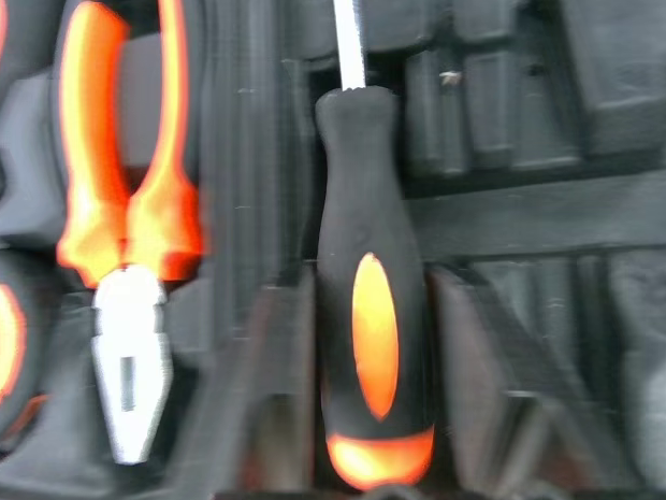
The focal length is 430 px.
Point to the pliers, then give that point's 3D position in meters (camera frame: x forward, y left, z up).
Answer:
[126,225], at (0.118, 0.057, 0.007)

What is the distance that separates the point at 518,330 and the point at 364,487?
4.0cm

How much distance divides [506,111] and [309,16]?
0.057 metres

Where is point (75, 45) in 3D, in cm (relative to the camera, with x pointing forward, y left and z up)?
(12.6, 7.7, 6.1)

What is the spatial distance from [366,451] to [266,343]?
0.097 ft

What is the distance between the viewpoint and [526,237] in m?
0.098

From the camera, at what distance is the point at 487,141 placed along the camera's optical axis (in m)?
0.097

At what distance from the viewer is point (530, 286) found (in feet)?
0.317

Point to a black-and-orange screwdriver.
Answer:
[374,327]

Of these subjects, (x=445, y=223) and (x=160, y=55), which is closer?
(x=445, y=223)

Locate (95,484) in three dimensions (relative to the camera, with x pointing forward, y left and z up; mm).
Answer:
(110, 63, -62)

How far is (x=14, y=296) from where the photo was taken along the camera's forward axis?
4.83 inches

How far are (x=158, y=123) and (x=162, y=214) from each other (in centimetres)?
3.0

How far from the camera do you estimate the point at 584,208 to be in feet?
0.312

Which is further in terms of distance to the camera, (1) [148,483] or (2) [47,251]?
(2) [47,251]

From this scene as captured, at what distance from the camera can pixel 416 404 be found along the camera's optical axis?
0.078 metres

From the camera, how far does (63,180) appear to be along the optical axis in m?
0.125

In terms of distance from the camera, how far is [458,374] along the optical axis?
0.239ft

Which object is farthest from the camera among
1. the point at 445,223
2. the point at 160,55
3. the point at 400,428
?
the point at 160,55
